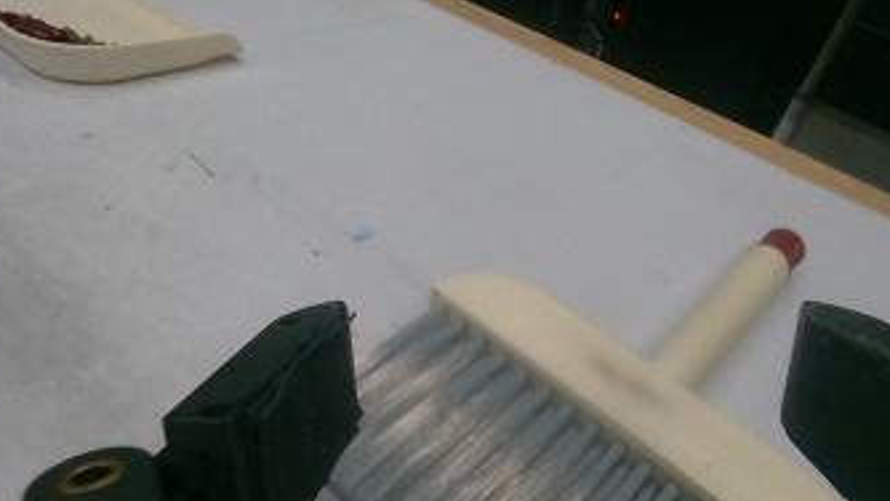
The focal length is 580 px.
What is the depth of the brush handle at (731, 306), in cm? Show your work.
Real span ~ 2.1 cm
Edge pixels: (713, 290), (751, 323)
Span in pixels = sqrt((751 - 713)**2 + (323 - 290)**2) = 50 px
Depth = focal length * real span / span in pixels = 580 * 2.1 / 50 = 24.4 cm
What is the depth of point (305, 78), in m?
0.348
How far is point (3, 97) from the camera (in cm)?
27.1
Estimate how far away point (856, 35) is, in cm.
136.1
